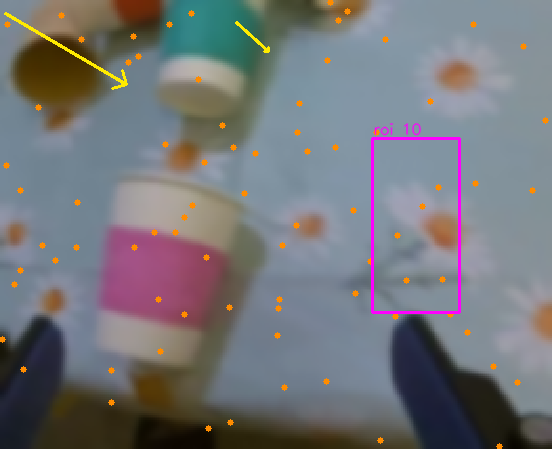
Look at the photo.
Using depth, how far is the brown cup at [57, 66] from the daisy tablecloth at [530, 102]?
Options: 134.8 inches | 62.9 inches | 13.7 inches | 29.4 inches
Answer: 13.7 inches
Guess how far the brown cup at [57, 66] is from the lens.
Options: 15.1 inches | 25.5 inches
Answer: 15.1 inches
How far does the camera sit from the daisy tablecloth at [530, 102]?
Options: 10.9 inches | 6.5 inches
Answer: 10.9 inches
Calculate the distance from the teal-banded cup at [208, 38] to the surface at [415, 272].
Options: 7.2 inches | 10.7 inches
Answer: 7.2 inches
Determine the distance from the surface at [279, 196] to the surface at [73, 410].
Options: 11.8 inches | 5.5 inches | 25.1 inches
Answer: 25.1 inches
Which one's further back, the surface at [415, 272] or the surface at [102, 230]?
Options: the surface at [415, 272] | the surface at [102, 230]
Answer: the surface at [102, 230]
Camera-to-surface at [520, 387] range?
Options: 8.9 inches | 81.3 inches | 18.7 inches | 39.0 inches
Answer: 8.9 inches
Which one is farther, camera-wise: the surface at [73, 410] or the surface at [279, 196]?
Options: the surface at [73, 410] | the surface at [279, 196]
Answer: the surface at [73, 410]
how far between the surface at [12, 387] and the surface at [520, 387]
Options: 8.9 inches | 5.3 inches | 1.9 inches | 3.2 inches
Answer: 8.9 inches
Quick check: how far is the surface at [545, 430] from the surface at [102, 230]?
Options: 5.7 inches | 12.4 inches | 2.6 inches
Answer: 12.4 inches
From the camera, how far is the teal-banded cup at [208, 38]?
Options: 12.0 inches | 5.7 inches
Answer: 12.0 inches
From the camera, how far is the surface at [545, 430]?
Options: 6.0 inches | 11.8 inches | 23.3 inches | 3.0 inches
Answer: 3.0 inches
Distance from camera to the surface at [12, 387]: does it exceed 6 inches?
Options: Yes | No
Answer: No
